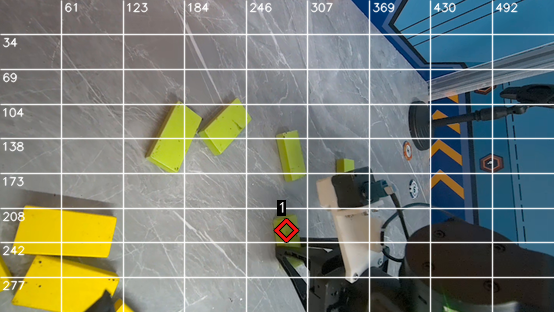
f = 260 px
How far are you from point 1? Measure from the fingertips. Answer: Roughly 0.234 m.
